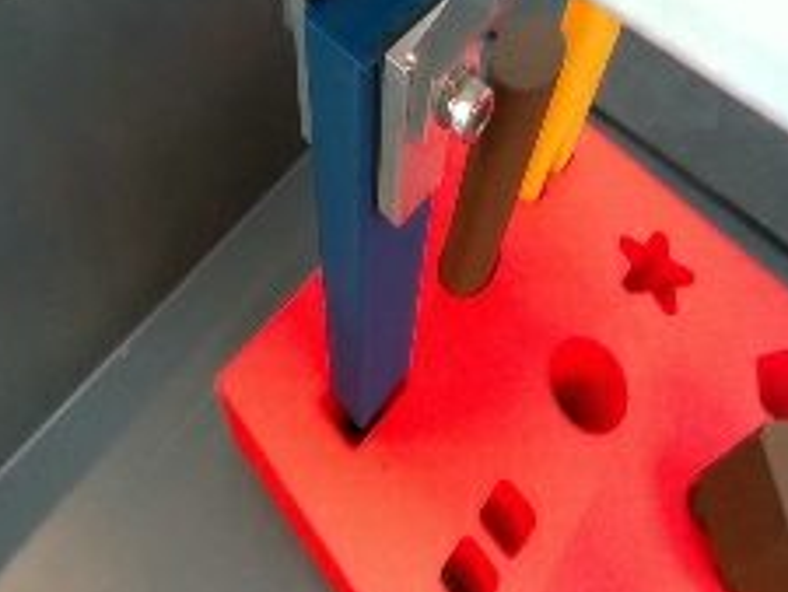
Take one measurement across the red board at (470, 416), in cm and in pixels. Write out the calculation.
Actual size ≈ 24.0 cm
Opposite edges: (229, 416), (765, 416)
Size in the image = 765 - 229 = 536 px
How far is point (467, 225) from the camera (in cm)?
23.3
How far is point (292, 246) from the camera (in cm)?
33.5
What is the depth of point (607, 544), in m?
0.217
